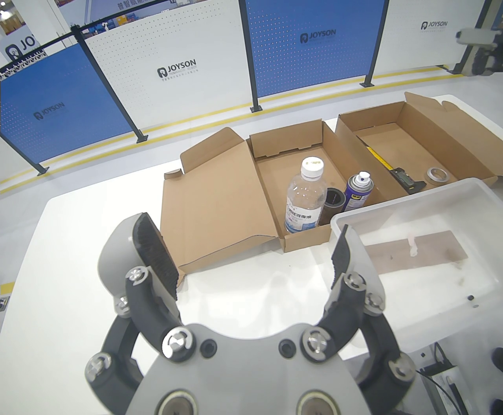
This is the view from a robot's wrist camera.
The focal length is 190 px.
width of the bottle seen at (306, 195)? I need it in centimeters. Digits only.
5.9
